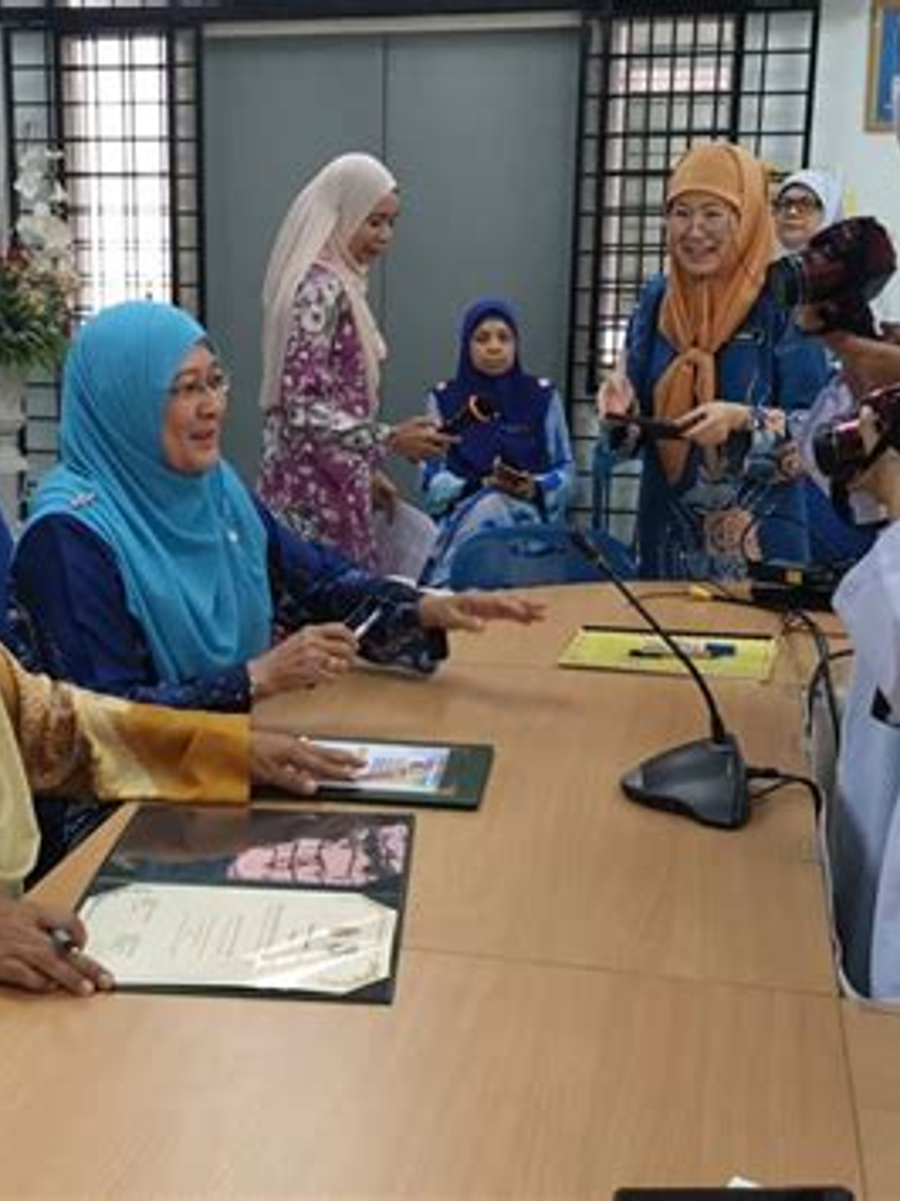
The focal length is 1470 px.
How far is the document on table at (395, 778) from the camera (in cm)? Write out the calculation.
Edges: (318, 744), (494, 753)
True span parallel to the image plane ≈ 20.8 cm
Apparent span = √((494 - 318)² + (753 - 744)²) = 176 px
Distance from the camera = focal length · true span / apparent span = 1470 · 20.8 / 176 = 173.7 cm
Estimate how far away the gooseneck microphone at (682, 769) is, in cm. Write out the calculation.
Edges: (581, 530), (638, 804)
True span parallel to the image plane ≈ 31.8 cm
Apparent span = √((638 - 581)² + (804 - 530)²) = 280 px
Distance from the camera = focal length · true span / apparent span = 1470 · 31.8 / 280 = 166.9 cm
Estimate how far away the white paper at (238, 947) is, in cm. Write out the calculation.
Edges: (80, 921), (396, 937)
True span parallel to the image plane ≈ 28.2 cm
Apparent span = √((396 - 80)² + (937 - 921)²) = 316 px
Distance from the camera = focal length · true span / apparent span = 1470 · 28.2 / 316 = 131.2 cm
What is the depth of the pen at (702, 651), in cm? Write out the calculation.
Edges: (628, 650), (736, 650)
True span parallel to the image plane ≈ 17.1 cm
Apparent span = 736 - 628 = 108 px
Distance from the camera = focal length · true span / apparent span = 1470 · 17.1 / 108 = 232.8 cm
